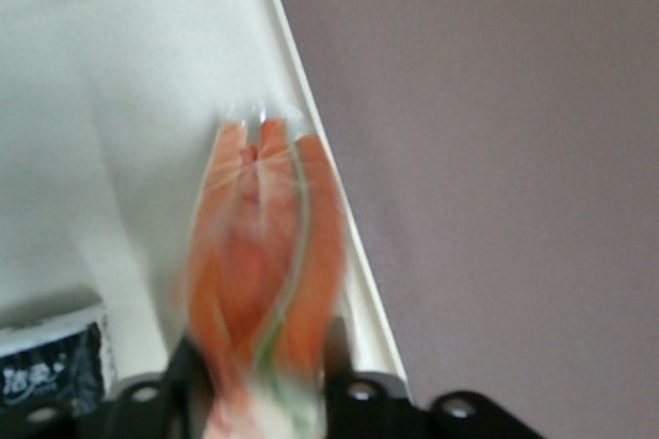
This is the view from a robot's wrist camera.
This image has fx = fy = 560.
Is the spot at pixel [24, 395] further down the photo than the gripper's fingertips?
Yes.
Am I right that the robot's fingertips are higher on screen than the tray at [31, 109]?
No.
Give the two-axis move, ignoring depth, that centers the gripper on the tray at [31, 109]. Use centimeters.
10.5 cm left; 6.0 cm up.
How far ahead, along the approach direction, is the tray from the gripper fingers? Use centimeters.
Roughly 8.4 cm.
